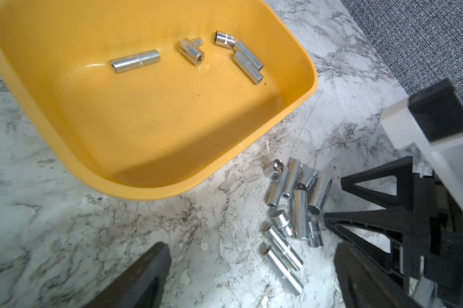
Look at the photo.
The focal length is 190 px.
the storage box at (149, 120) in-plane end effector correction	Left 9.2 centimeters and up 2.9 centimeters.
jaw tips to the storage box at (149, 120) forward along the gripper's axis	10.1 centimeters.
